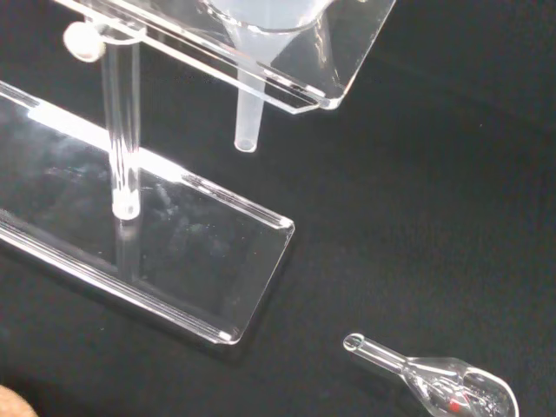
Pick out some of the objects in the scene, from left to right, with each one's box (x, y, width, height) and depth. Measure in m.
- clear acrylic stand: [0, 0, 394, 344], 0.340 m
- white ball: [63, 22, 43, 41], 0.199 m
- translucent plastic funnel: [343, 334, 176, 83], 0.315 m

